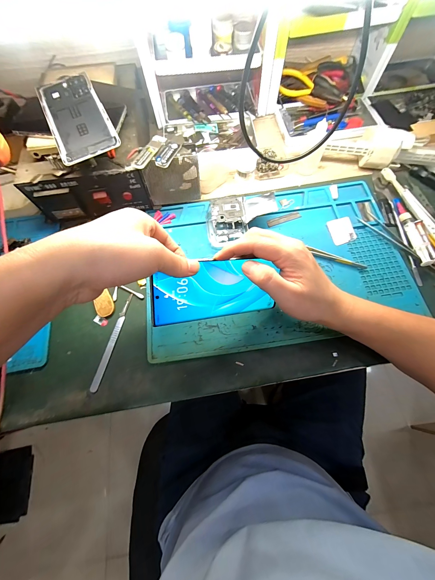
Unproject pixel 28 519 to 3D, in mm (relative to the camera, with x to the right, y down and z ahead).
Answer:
(-691, 842, 828)

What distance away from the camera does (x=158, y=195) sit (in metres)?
0.358

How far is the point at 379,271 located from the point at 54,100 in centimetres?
50.8

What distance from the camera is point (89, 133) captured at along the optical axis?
286 millimetres

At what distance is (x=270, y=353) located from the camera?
0.291 meters

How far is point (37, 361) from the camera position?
0.293 metres

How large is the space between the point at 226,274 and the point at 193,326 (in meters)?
0.095

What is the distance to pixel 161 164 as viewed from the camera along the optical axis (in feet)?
0.970

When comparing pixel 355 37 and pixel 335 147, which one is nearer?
pixel 335 147

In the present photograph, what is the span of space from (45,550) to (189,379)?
110.0 centimetres

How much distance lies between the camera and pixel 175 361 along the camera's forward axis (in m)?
0.289

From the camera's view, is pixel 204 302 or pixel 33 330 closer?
pixel 33 330

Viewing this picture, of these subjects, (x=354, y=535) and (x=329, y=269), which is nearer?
(x=354, y=535)

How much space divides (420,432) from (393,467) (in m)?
0.171

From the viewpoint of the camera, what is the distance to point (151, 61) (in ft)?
1.201

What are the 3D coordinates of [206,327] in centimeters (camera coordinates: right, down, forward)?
(-1.4, 5.1, 30.6)

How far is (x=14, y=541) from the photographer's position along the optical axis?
80.0 centimetres

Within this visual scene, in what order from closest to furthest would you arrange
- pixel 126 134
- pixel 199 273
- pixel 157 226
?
pixel 157 226 < pixel 199 273 < pixel 126 134

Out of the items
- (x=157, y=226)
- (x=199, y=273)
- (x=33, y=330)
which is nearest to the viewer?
(x=33, y=330)

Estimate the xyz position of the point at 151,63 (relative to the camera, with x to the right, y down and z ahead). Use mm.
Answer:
(-107, -368, 367)

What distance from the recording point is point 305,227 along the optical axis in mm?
359

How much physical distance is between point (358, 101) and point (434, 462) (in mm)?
1207

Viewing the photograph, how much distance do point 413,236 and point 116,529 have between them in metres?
1.221
